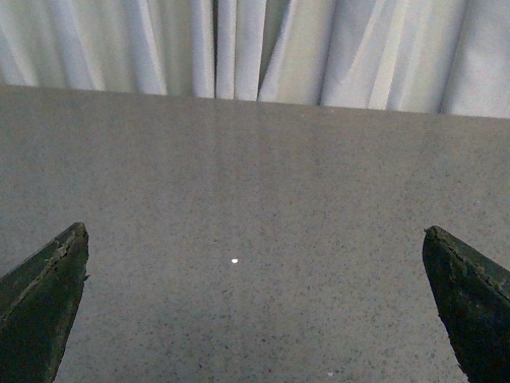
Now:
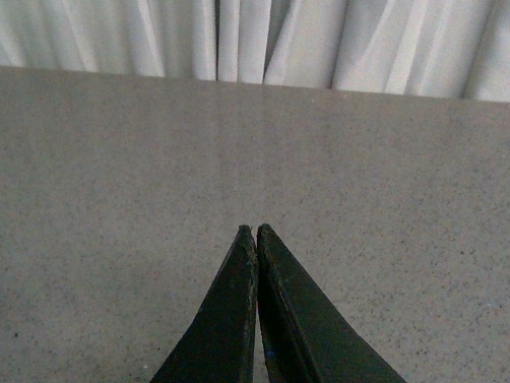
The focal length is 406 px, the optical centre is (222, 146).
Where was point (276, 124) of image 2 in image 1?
[269, 136]
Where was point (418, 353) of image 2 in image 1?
[390, 325]
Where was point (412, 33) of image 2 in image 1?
[390, 54]
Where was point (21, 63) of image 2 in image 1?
[35, 83]
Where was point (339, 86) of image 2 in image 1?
[327, 103]
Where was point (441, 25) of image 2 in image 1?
[416, 48]
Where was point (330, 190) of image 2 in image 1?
[317, 193]
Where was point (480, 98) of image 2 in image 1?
[453, 112]
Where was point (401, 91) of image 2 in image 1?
[383, 107]
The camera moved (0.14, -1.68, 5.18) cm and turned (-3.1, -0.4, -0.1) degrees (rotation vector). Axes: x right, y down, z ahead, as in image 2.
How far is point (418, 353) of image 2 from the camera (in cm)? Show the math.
Match in image 1: (390, 325)
Lens distortion: small
Corrected for the turn = (390, 325) rotated by (3.1, 0.4, 0.1) degrees = (389, 300)
Parallax in y = 300 − 353 = -53 px
Pixels from centre = 300 − 146 = 154 px
Depth = (focal length × move down − pixels from centre × move ahead) ÷ parallax = (406 × (-1.68) − 154 × 5.18) ÷ (-53) = (-682.08 − 797.72) ÷ (-53) = -1479.8 ÷ (-53) = 27.9 cm
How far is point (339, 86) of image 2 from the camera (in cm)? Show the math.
Match in image 1: (327, 103)
Lens distortion: small
Corrected for the turn = (327, 103) rotated by (3.1, 0.4, 0.1) degrees = (331, 81)
Parallax in x = 331 − 339 = -8 px, too small to triangulate
Depth by eye ≈ 59.9 cm
